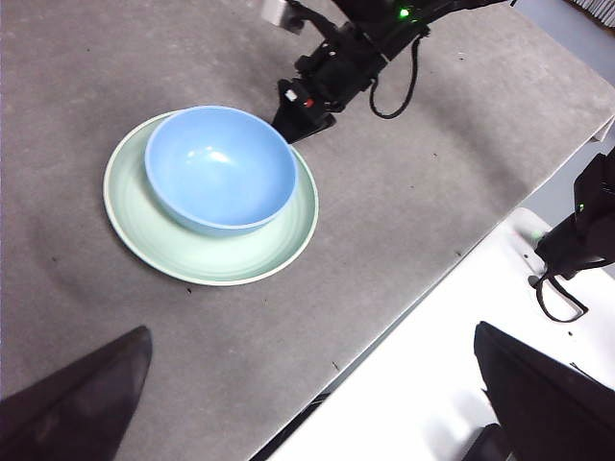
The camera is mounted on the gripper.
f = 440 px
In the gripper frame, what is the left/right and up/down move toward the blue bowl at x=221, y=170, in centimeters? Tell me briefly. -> Go 10.6 centimeters to the left and 3.7 centimeters down.
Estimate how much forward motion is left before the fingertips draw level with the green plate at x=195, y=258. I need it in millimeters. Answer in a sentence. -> Moving straight along its axis, the tool tip reaches the level of the green plate at x=195, y=258 after 295 millimeters.
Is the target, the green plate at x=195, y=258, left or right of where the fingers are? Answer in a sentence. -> To grasp the green plate at x=195, y=258, the jaws have to slide left.
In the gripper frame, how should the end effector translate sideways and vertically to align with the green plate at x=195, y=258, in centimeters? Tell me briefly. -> Shift 12.0 centimeters to the left and 10.8 centimeters down.
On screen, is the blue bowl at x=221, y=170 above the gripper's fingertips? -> Yes.
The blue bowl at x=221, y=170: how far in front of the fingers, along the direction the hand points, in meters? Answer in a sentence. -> The blue bowl at x=221, y=170 lies ahead of the gripper tips, along the gripper axis, by 0.380 meters.
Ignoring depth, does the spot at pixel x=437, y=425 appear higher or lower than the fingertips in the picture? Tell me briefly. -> In the picture, the spot at pixel x=437, y=425 appears lower than the fingertips.
